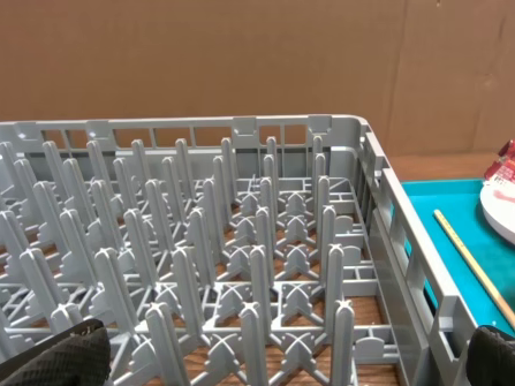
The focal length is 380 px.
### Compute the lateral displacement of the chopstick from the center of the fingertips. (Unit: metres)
0.18 meters right.

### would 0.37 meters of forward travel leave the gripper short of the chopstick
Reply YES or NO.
NO.

